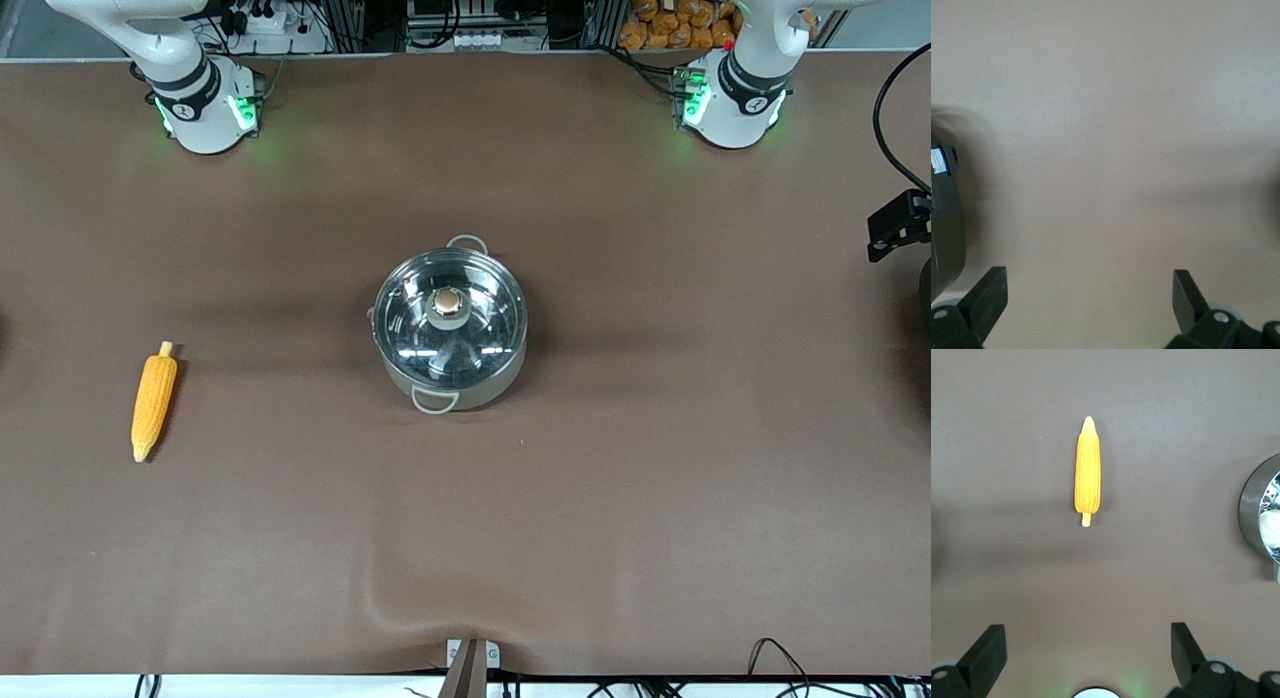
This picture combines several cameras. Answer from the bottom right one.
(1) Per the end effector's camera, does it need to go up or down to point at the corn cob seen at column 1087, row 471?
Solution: up
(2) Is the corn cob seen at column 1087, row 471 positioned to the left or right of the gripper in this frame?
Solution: left
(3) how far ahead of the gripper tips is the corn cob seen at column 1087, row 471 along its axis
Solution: 373 millimetres
